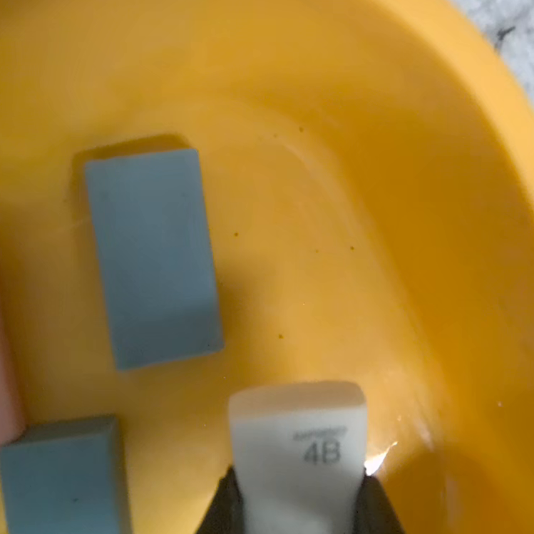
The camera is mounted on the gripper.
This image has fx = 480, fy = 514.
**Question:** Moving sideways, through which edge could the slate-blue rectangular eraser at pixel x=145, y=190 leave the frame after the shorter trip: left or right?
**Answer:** left

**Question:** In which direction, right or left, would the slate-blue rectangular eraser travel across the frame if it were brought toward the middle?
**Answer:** right

